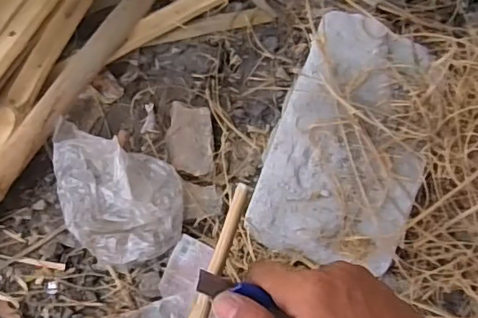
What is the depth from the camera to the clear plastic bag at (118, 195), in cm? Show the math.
Edges: (116, 139), (116, 270)
True size across the line of sight ≈ 18.1 cm
Size in the image = 270 - 139 = 131 px
Focal length ≈ 530 px
Distance = focal length * true size / size in the image = 530 * 18.1 / 131 = 73.2 cm
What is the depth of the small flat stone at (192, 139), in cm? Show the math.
Edges: (189, 106), (189, 176)
True size across the line of sight ≈ 10.4 cm
Size in the image = 176 - 106 = 70 px
Distance = focal length * true size / size in the image = 530 * 10.4 / 70 = 78.7 cm
